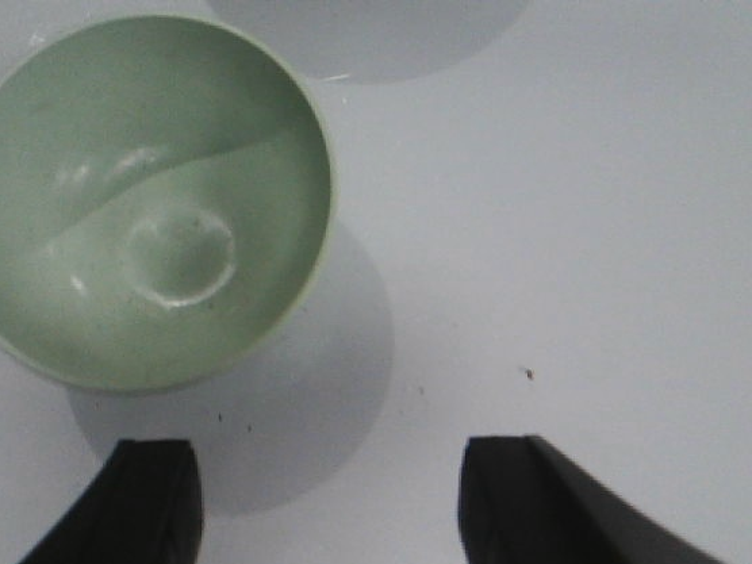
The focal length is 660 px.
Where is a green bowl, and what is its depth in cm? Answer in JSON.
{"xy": [139, 192], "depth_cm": 29.6}
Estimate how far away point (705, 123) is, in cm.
29.4
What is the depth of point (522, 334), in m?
0.27
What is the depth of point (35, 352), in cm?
22.6
